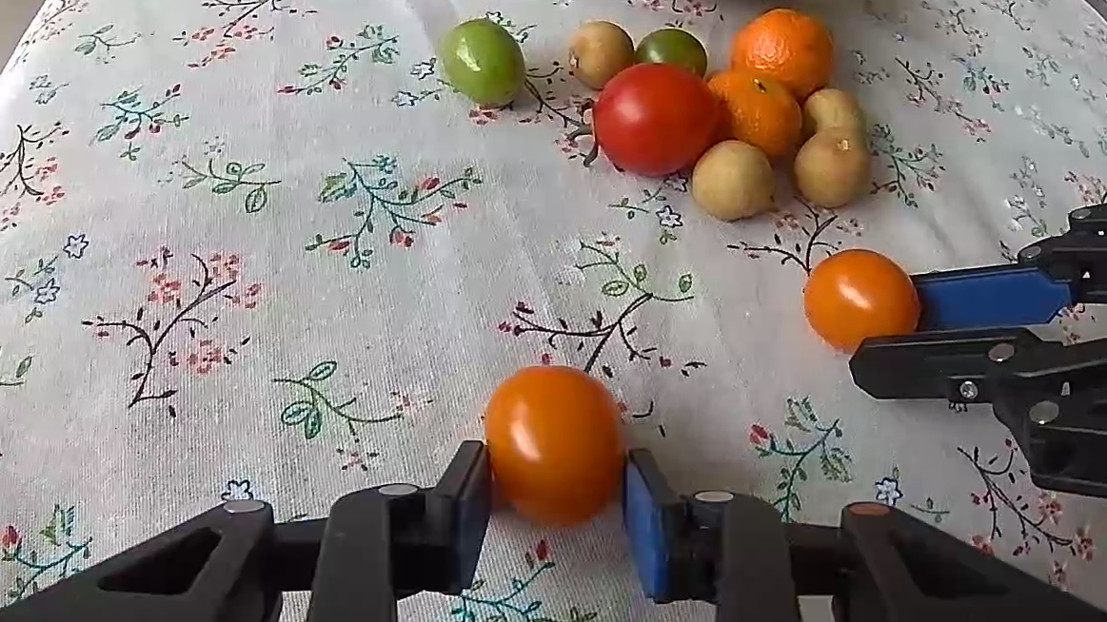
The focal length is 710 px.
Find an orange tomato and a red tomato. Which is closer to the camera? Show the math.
Orange tomato: pixel (552, 422), depth ≈ 14.4 cm
Red tomato: pixel (658, 113), depth ≈ 20.8 cm
Compare the depths: 14.4 < 20.8
Closer to the camera: orange tomato
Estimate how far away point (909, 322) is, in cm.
18.3
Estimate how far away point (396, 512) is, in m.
0.105
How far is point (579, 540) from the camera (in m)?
0.156
